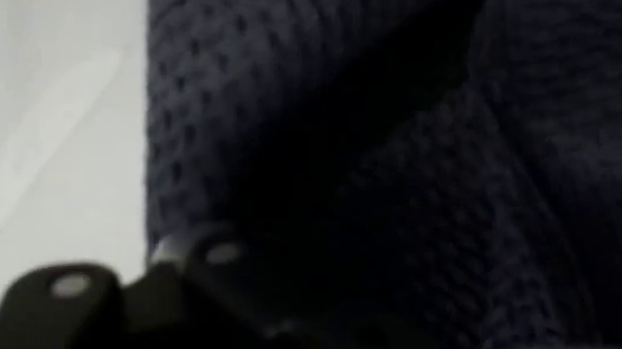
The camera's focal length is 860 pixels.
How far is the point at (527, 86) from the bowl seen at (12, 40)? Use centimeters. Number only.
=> 10.6
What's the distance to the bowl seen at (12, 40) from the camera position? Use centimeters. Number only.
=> 18.3
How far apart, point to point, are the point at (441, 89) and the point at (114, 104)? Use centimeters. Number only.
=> 7.9
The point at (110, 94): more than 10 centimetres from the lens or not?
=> Yes.
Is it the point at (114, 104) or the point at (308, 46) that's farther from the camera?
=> point at (114, 104)
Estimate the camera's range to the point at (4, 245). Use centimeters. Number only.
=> 21.7
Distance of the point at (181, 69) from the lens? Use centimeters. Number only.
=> 13.1
